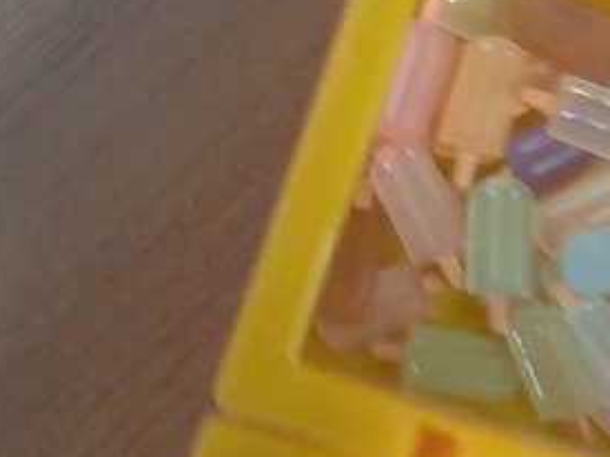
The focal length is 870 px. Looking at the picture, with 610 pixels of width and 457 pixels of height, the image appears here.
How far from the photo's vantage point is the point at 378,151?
0.663ft

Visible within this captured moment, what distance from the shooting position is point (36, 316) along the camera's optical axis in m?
0.205

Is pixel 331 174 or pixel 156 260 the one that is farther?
pixel 156 260

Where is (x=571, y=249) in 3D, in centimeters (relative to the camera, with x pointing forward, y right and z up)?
(20.2, 6.2, -0.5)

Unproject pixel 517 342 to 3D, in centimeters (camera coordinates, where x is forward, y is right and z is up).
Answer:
(19.9, 5.0, -2.7)

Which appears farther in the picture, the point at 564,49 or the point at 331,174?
the point at 564,49

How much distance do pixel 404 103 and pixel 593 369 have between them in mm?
76

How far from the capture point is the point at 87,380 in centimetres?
20.4

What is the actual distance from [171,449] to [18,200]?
0.068 m

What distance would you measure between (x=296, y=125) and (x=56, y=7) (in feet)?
0.203

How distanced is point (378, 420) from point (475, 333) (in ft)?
0.246

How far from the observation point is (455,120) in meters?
0.204

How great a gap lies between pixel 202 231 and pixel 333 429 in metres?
0.089

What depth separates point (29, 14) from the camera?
0.212 meters

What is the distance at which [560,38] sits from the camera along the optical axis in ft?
0.674

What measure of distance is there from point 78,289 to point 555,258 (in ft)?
0.369

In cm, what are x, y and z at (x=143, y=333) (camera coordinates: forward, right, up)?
(20.6, -3.8, -2.5)

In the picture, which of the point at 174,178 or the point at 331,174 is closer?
the point at 331,174

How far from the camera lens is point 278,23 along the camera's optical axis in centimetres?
21.5

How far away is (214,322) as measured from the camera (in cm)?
20.7

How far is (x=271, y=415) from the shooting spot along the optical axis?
0.423 ft
